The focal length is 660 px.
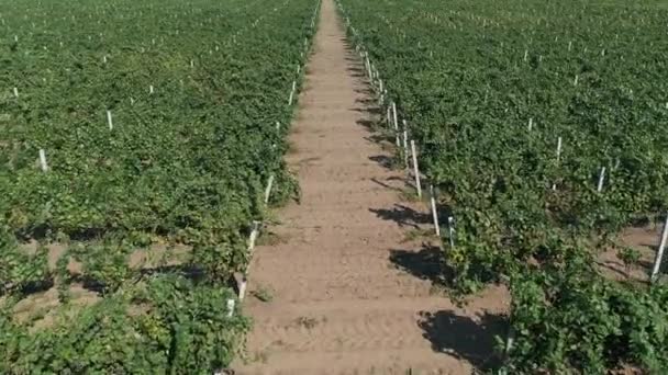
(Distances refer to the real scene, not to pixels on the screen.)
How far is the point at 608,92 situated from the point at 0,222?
17331 millimetres

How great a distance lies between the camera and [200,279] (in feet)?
33.4

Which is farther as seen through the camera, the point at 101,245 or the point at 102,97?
the point at 102,97

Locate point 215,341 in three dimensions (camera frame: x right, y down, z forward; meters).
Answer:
(-1.30, 1.70, 7.26)

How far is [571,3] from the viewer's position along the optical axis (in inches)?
2296

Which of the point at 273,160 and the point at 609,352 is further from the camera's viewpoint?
the point at 273,160

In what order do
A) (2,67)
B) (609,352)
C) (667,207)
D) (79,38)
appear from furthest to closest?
(79,38) → (2,67) → (667,207) → (609,352)

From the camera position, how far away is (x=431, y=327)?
9.29 meters

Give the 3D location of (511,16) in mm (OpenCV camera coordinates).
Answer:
(12537, -12071, 46531)

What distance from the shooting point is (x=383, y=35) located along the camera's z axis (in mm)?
34812

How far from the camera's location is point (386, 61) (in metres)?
26.4

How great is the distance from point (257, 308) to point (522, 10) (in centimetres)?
4758

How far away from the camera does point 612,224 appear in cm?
1081

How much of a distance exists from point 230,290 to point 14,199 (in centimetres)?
537

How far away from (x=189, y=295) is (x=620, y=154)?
32.3ft

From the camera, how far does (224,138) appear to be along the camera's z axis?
1498 centimetres

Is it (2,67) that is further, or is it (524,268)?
(2,67)

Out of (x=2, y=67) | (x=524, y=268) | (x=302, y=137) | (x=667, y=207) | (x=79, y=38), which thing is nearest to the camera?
(x=524, y=268)

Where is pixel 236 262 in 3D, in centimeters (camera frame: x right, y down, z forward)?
(-144, 111, 973)

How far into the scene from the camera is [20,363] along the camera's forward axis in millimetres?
6348

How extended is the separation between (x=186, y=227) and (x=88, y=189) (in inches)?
94.3

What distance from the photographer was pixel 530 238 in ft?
33.0

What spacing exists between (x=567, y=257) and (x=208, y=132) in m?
9.31
